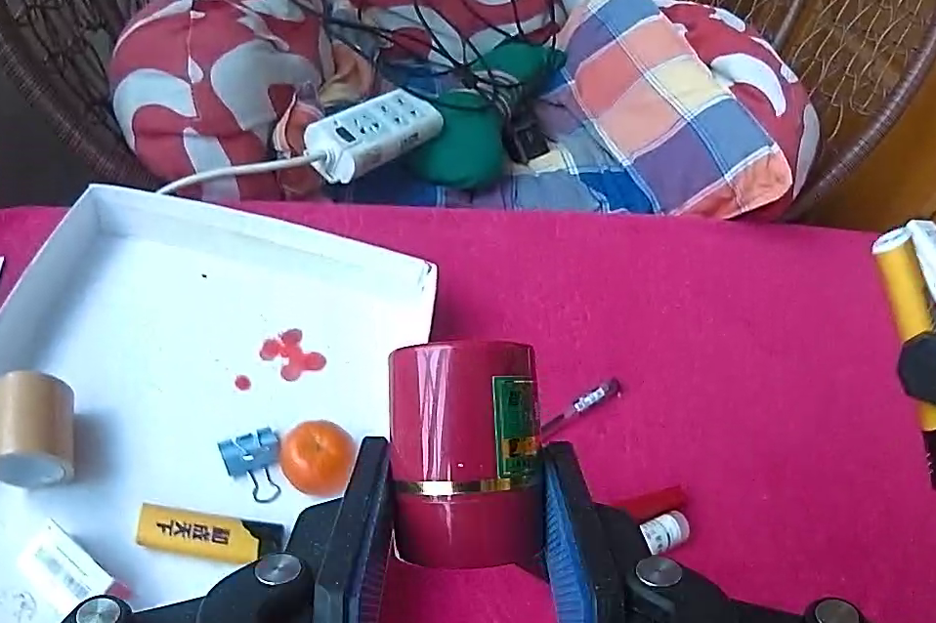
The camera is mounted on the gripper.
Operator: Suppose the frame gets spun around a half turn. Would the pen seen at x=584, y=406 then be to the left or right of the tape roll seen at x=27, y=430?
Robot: left
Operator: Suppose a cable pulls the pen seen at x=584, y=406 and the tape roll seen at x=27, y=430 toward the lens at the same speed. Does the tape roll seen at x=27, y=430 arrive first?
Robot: yes
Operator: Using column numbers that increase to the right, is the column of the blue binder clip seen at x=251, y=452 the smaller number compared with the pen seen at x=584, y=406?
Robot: yes
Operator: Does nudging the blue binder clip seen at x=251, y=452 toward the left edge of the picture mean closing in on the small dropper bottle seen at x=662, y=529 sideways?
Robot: no
